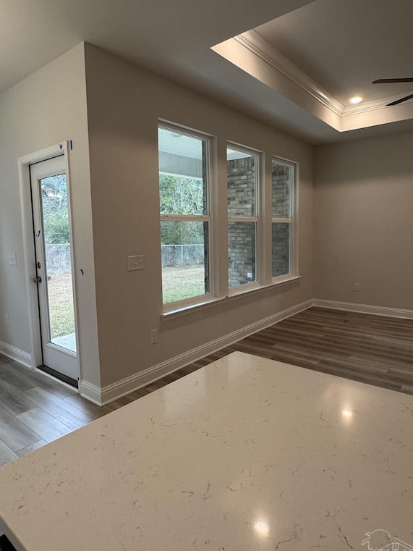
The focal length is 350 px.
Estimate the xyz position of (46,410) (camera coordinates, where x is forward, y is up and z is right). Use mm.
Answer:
(2708, -1051, -1245)

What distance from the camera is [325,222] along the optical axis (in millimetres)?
5838

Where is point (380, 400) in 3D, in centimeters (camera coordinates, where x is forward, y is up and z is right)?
(95, -34, 47)

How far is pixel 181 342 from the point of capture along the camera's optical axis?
3466 mm

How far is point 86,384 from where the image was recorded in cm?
287

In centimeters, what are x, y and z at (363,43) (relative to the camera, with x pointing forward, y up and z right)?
(305, 209, 141)

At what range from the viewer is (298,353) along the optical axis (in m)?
3.82

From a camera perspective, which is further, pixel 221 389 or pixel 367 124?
pixel 367 124

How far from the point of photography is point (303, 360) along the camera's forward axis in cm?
363

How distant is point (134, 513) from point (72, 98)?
2778 mm

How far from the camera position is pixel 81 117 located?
2.52m

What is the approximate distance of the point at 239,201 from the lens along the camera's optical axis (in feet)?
14.1

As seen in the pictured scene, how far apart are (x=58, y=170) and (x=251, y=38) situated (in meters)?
1.99

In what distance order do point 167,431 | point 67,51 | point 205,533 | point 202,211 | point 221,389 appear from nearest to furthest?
point 205,533 < point 167,431 < point 221,389 < point 67,51 < point 202,211

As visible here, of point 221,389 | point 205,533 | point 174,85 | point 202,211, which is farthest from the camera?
point 202,211

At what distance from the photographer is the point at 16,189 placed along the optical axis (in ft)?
11.2

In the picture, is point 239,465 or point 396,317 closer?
point 239,465

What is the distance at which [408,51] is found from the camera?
10.6 ft

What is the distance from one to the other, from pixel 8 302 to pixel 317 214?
4799 millimetres

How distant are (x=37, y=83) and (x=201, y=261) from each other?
2224 millimetres

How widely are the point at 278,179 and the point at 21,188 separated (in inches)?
136

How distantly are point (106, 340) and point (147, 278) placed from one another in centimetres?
63

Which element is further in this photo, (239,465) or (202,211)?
(202,211)
